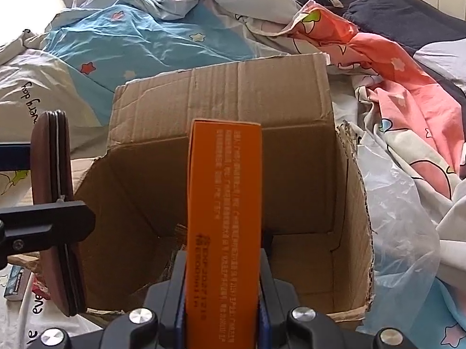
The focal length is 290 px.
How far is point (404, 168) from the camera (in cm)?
32.0
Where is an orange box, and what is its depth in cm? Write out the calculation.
Pixel: (225, 150)
Endpoints: (187, 235), (260, 237)
Apparent span = √((260 - 187)² + (237 - 235)²) = 73 px
True span ≈ 2.2 cm
Depth = focal length · true span / apparent span = 290 · 2.2 / 73 = 8.7 cm
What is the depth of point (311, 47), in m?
0.504
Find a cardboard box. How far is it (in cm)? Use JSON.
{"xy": [135, 189], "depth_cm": 33.3}
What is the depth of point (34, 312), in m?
0.345
